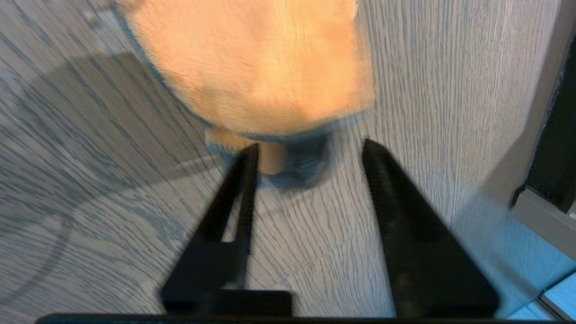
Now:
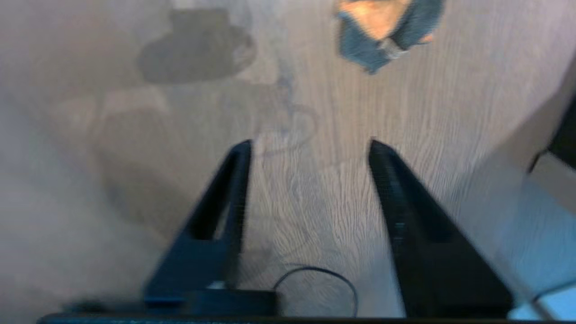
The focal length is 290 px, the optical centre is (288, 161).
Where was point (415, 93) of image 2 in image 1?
[357, 189]
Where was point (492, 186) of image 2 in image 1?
[473, 231]
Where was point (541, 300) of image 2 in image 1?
[544, 296]
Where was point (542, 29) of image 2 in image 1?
[494, 80]
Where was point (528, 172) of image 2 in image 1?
[510, 207]
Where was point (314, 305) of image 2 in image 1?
out of view
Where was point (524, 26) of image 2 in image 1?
[472, 84]
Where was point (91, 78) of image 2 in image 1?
out of view
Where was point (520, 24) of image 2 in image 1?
[467, 83]
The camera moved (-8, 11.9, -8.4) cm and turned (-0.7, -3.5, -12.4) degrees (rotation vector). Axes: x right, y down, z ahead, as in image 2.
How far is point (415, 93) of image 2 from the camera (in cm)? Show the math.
Same point in image 1: (357, 189)
Lens distortion: small
With the camera's turn undone = (357, 189) rotated by (0.7, 3.5, 12.4) degrees = (368, 202)
Disparity in y = 202 - 93 = 109 px
Pixels from centre = 202 - 161 = 41 px
Depth = (focal length × move down - pixels from centre × move ahead) / disparity = (290 × 11.9 - 41 × (-8.4)) / 109 = (3451 - (-344.4)) / 109 = 3795.4 / 109 = 34.8 cm
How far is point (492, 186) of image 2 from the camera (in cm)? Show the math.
Same point in image 1: (473, 231)
Lens distortion: small
With the camera's turn undone = (473, 231) rotated by (0.7, 3.5, 12.4) degrees = (478, 271)
Disparity in y = 271 - 186 = 85 px
Pixels from centre = 271 - 161 = 110 px
Depth = (focal length × move down - pixels from centre × move ahead) / disparity = (290 × 11.9 - 110 × (-8.4)) / 85 = (3451 - (-924)) / 85 = 4375 / 85 = 51.5 cm
